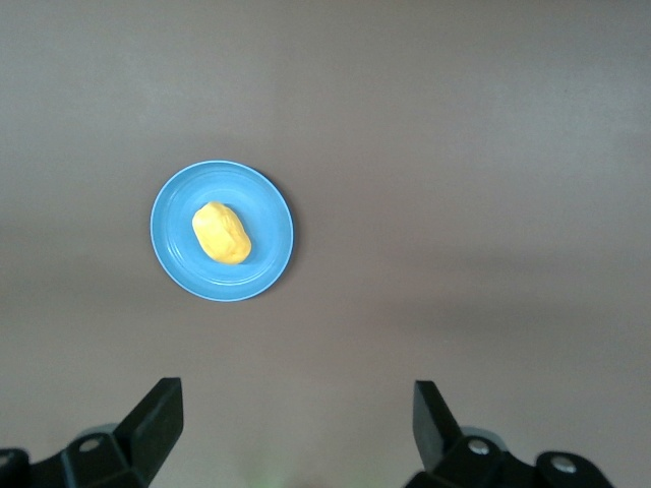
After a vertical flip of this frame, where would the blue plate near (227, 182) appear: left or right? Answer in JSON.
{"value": "left"}
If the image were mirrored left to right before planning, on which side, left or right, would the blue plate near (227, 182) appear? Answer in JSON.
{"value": "right"}
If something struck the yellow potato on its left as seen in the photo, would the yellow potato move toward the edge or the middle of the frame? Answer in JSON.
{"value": "the middle"}
